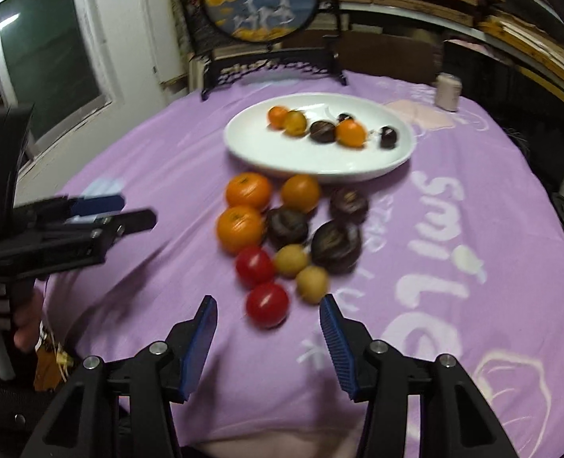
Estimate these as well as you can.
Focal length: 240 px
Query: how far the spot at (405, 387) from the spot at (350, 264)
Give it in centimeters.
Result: Just about 12.0 centimeters.
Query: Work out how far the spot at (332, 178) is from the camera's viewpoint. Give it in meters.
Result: Estimated at 0.224 meters.
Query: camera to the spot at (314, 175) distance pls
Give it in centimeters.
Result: It's about 22.3 centimeters away.
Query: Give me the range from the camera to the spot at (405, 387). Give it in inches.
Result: The depth is 2.2 inches.
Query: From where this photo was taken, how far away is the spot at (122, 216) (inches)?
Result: Depth: 5.9 inches.
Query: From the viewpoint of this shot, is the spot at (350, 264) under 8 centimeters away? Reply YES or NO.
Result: NO
